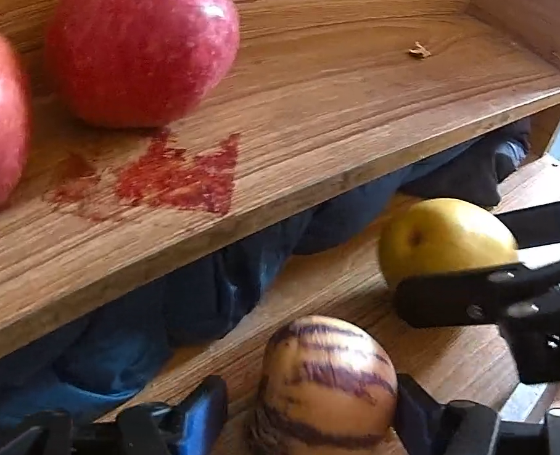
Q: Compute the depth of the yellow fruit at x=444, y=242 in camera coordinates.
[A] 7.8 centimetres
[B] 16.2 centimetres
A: B
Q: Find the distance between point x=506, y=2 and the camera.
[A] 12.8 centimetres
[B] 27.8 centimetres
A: B
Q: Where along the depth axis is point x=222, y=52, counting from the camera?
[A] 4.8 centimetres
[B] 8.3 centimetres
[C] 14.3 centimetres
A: C
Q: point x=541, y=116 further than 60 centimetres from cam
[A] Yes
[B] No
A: B
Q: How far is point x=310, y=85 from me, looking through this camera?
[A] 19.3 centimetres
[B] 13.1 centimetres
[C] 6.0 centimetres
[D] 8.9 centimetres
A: A
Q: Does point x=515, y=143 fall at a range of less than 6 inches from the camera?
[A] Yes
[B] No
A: B
